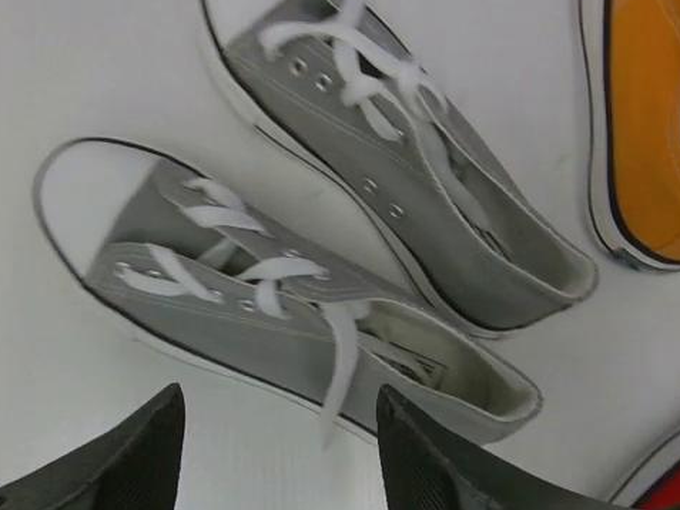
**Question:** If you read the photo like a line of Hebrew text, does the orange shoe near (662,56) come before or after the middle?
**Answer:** before

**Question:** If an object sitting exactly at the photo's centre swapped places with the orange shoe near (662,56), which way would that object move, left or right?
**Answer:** right

